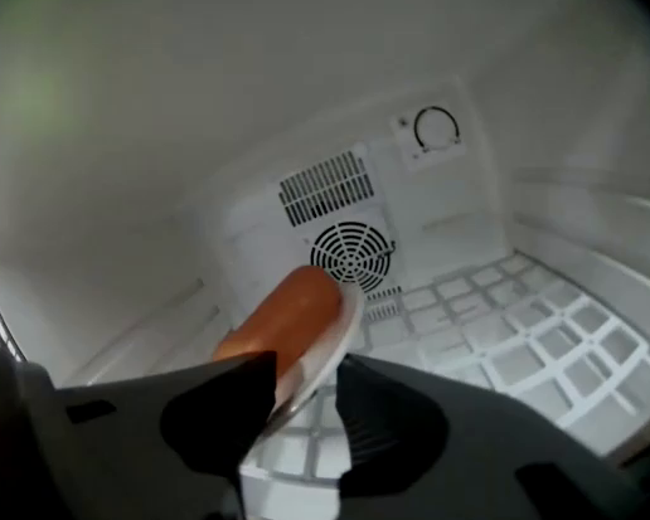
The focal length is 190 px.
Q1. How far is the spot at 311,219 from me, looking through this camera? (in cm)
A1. 20.7 cm

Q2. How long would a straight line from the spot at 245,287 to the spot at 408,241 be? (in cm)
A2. 20.7 cm

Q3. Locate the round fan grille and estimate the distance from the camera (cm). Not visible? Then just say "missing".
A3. 352,254, 21.4 cm

